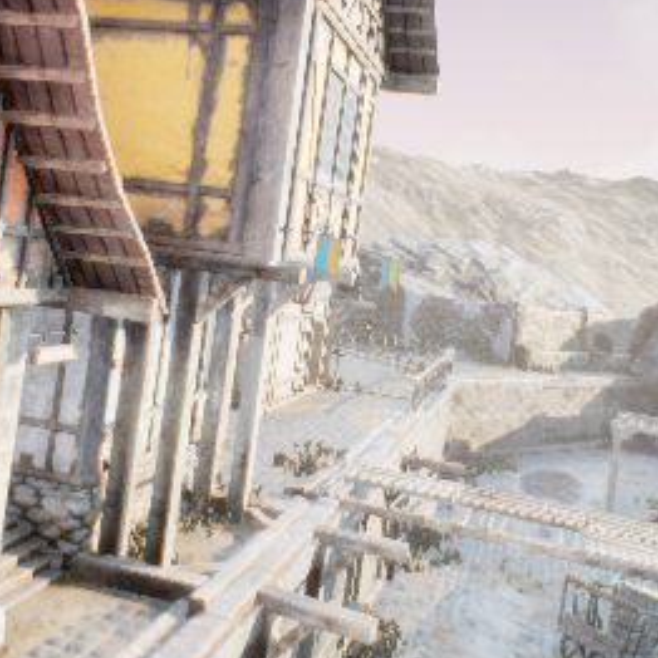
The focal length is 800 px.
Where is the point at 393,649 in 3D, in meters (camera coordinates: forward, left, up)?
(16.39, -1.27, -6.09)

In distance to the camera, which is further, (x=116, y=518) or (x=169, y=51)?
(x=116, y=518)

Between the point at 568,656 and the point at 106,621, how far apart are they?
10.8 meters

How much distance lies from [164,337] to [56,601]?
3548 mm

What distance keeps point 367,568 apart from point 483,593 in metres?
3.68

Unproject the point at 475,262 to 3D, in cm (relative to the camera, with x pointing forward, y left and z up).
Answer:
(5058, -937, 446)

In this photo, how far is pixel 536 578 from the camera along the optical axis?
21247mm

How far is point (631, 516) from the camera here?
2834cm

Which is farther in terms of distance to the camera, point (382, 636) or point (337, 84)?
point (382, 636)

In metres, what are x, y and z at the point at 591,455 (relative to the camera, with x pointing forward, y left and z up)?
(37.72, -12.15, -5.61)

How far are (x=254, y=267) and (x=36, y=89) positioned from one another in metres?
3.52

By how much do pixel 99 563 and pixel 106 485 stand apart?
87cm

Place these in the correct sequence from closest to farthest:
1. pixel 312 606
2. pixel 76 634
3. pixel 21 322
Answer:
1. pixel 21 322
2. pixel 76 634
3. pixel 312 606

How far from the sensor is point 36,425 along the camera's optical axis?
33.0 ft

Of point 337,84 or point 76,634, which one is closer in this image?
point 76,634

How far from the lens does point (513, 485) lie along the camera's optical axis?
3037cm

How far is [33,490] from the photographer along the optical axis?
32.6 ft

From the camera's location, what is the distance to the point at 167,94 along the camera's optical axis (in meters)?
8.82

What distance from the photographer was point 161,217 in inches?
351

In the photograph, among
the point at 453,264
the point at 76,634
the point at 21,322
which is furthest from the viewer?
the point at 453,264

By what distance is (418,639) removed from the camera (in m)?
17.1

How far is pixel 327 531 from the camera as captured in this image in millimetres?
12264

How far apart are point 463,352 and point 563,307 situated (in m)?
13.3
